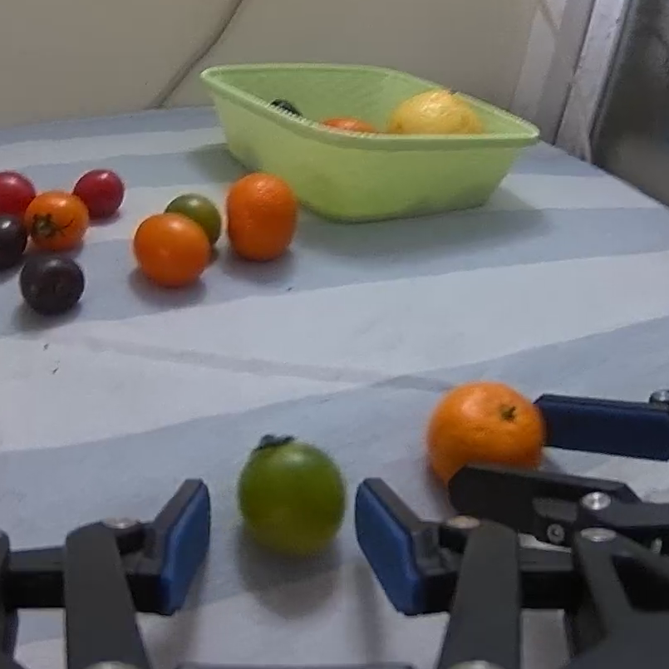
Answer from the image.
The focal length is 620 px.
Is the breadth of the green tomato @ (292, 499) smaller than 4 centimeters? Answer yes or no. yes
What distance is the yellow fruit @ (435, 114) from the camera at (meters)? 0.336 meters
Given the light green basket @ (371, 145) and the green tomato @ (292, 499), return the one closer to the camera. the green tomato
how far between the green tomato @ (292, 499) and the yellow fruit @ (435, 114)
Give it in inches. 10.7 inches
